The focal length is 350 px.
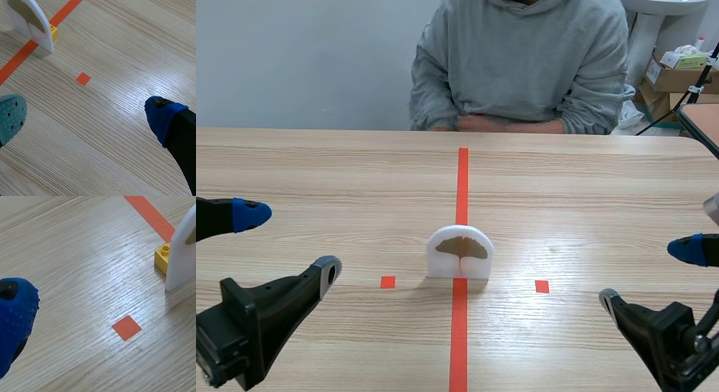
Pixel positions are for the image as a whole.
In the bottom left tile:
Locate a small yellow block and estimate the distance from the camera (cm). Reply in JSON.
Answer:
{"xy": [162, 257], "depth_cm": 33.1}

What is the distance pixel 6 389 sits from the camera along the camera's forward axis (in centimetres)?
29.9

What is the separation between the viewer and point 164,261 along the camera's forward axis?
32.9cm

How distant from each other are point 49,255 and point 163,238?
0.402ft

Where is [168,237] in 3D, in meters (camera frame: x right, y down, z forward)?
(0.077, -0.062, 0.368)

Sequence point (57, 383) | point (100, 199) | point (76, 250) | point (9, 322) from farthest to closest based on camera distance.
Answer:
point (100, 199) → point (76, 250) → point (57, 383) → point (9, 322)

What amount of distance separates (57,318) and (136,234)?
12.6 centimetres

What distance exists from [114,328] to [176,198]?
18.2 centimetres

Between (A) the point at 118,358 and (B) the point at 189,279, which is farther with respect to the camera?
(B) the point at 189,279

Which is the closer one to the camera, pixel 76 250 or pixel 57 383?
pixel 57 383

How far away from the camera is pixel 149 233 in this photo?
373mm

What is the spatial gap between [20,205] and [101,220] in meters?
0.097

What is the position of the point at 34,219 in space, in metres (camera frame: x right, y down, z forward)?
(-0.070, -0.085, 0.395)

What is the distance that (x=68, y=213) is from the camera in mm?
397

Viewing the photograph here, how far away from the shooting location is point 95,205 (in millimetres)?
400

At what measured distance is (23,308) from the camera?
10.3cm

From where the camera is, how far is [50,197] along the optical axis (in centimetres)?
41.1

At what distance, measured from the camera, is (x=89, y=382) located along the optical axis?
0.295 m
